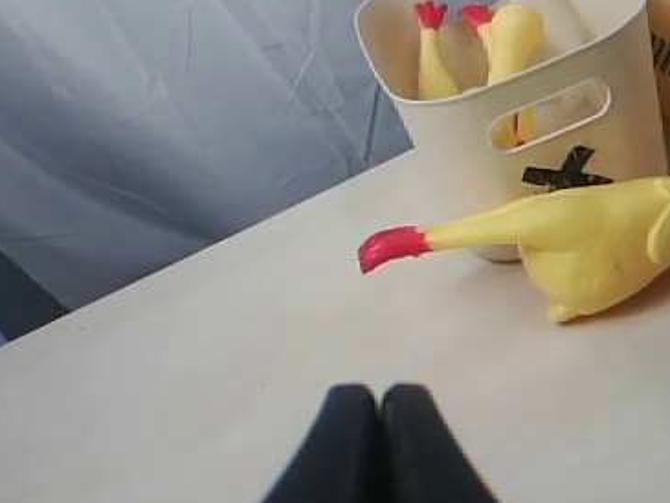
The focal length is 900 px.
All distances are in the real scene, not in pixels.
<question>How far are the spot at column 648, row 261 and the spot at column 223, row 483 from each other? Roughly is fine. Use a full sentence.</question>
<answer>The distance separating the spot at column 648, row 261 and the spot at column 223, row 483 is roughly 293 mm.</answer>
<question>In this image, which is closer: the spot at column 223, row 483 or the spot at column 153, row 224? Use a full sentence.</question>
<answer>Checking the spot at column 223, row 483 against the spot at column 153, row 224, the one with less depth is the spot at column 223, row 483.</answer>
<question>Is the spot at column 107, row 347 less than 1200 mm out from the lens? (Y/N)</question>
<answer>Y</answer>
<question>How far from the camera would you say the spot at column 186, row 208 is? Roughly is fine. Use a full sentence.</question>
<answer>The z-distance from the camera to the spot at column 186, row 208 is 1043 mm.</answer>
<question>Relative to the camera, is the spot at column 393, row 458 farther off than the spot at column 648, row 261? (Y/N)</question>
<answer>N</answer>
